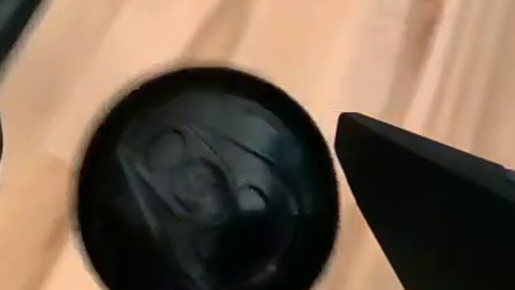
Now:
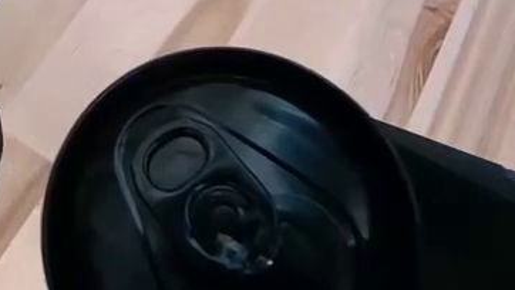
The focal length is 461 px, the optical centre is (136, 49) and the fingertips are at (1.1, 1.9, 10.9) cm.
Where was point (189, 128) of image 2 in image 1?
[179, 127]
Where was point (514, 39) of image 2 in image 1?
[506, 16]
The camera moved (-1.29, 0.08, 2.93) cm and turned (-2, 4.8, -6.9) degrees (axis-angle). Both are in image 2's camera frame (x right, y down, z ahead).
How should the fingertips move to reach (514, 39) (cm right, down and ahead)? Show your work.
Same point in image 1: (506, 16)
Lens distortion: small
Without the rotation = (506, 16) rotated by (2, -4.8, 6.9) degrees = (449, 42)
Parallax in x = 449 - 514 = -65 px
Pixels from centre = 449 - 136 = 313 px
Depth = (focal length * move right - pixels from centre * move ahead) / parallax = (461 * (-1.29) - 313 * 2.93) / (-65) = (-594.69 - 917.09) / (-65) = -1511.78 / (-65) = 23.3 cm
Right of the camera ≈ 19.3 cm
Down from the camera ≈ -0.5 cm
Offset = (right, down, depth) - fingertips = (19.3, -0.5, 23.3) - (1.1, 1.9, 10.9) = (18.2, -2.4, 12.4) cm
If I closed now, would that point be between the fingertips? no
